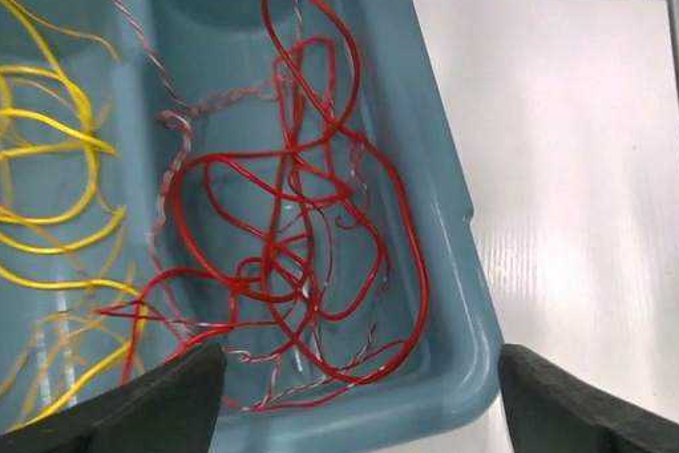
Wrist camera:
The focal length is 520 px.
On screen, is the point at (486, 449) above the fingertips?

no

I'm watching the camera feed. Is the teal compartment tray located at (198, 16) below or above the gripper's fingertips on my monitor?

above

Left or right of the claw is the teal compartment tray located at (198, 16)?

left

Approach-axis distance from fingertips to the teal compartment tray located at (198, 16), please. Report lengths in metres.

0.246

